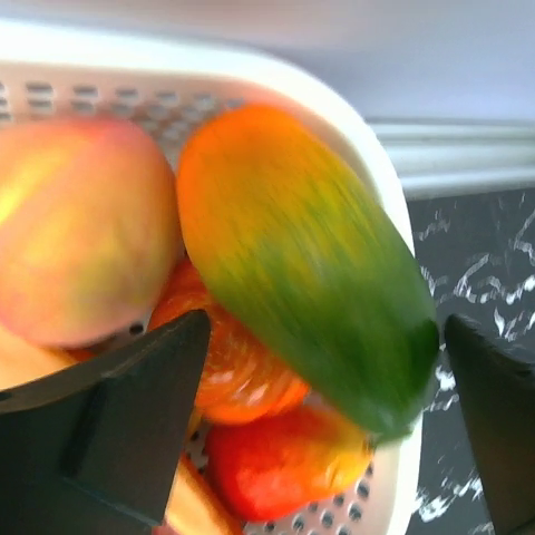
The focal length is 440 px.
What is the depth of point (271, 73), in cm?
14.1
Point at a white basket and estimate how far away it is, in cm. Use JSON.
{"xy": [36, 71], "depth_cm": 11.0}
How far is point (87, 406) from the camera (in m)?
0.075
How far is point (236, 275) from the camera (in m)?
0.129
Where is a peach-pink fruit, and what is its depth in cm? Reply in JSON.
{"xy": [78, 234], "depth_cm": 12.8}
